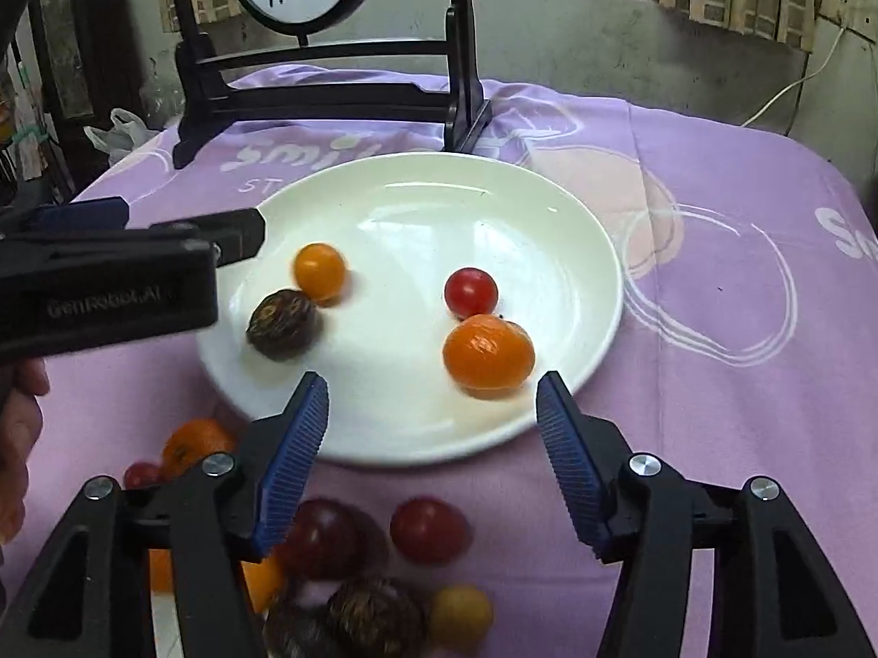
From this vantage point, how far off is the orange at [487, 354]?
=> 192 mm
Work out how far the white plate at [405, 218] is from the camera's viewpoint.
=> 324 mm
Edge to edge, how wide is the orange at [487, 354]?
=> 43 mm
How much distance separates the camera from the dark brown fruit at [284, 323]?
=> 225 mm
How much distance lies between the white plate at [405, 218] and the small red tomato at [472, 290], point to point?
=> 110 mm
